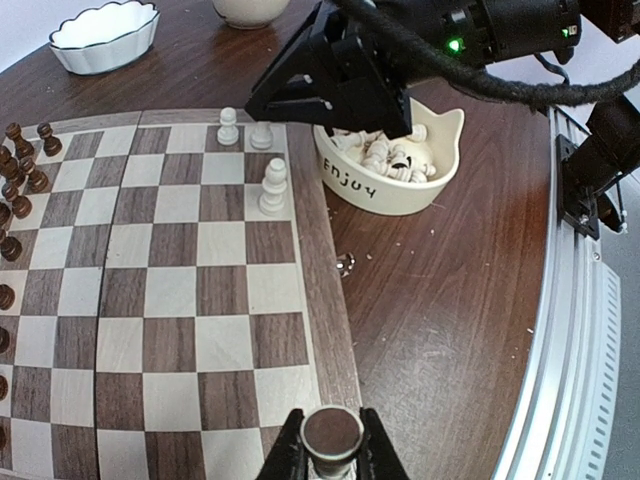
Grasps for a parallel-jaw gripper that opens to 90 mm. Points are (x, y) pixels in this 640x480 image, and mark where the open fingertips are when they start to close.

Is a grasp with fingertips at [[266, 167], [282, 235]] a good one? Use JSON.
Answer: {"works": true}

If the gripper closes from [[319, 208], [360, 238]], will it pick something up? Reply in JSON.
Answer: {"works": false, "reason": "misses"}

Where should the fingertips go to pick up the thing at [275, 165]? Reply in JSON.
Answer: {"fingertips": [[254, 184], [292, 211]]}

